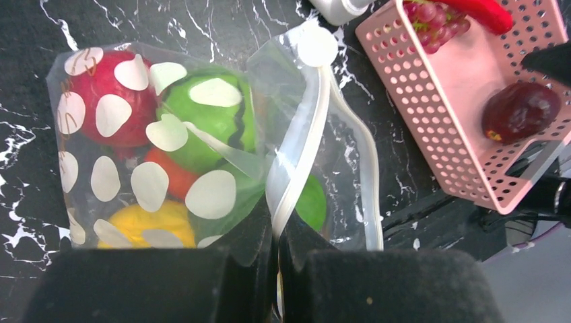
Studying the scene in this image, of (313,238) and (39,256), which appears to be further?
(39,256)

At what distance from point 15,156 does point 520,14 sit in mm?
577

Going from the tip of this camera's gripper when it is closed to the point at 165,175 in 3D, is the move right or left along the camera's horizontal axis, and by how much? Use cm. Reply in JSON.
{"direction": "left", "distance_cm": 6.9}

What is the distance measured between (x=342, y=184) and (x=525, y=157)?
261 mm

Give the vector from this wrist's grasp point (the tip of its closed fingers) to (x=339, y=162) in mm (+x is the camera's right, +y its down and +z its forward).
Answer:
(74, -20, 206)

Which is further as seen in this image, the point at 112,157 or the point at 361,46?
the point at 361,46

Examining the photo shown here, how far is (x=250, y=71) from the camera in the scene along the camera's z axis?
0.994 feet

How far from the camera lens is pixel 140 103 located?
181mm

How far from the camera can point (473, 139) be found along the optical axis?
0.43m

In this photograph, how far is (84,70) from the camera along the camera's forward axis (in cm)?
17.6

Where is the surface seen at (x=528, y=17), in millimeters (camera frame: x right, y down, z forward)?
(316, -186, 366)

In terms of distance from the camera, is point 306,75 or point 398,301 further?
point 306,75

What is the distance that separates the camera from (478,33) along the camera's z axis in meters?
0.41

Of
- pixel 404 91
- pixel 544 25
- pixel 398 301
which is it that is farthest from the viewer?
pixel 544 25

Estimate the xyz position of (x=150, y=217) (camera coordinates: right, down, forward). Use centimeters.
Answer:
(-8.2, 3.4, 18.3)

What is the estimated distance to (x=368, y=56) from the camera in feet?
1.14

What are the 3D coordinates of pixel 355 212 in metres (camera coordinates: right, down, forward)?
(0.096, 0.061, 0.372)

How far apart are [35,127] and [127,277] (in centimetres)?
29.1

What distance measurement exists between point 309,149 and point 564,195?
1.609ft

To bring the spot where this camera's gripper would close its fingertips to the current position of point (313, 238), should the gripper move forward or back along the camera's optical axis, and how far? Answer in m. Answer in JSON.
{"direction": "back", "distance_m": 0.062}

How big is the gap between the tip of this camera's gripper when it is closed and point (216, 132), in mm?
63

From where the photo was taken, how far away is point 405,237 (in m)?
0.41

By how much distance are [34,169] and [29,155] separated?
0.01m

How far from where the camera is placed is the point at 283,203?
0.353 ft

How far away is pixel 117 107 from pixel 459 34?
40.1 cm

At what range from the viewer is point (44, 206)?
0.832 ft

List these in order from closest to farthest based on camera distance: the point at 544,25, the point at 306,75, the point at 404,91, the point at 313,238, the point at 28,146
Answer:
1. the point at 313,238
2. the point at 306,75
3. the point at 28,146
4. the point at 404,91
5. the point at 544,25
